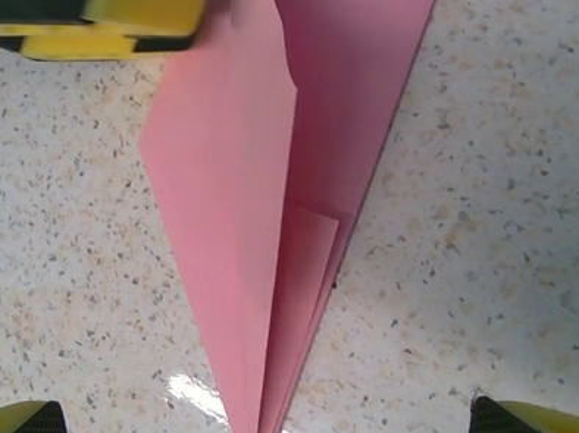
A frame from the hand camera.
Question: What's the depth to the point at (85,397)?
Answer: Looks like 22.2 centimetres.

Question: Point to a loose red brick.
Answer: The camera can't see the loose red brick from here.

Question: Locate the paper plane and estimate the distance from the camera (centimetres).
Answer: (275,153), 19.2 centimetres

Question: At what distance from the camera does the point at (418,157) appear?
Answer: The camera is 17.7 centimetres from the point at (418,157).

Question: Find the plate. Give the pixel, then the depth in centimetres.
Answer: I don't see any plate in this image.

